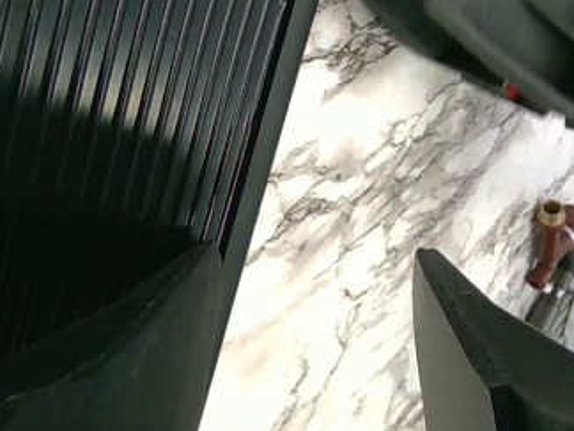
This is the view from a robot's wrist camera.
What distance is there between the lid at <38, 9> and the spot at <440, 199>? -> 0.34 metres
Can you tell how far the lid at <38, 9> is from the camera? -> 0.10 metres
Please report the distance between the lens and the spot at <268, 167>. -> 0.16 metres
the depth at the spot at <445, 408>? -> 0.10 metres
In terms of depth, which comes first from the camera: the spot at <387, 101> or the spot at <380, 259>? -> The spot at <387, 101>
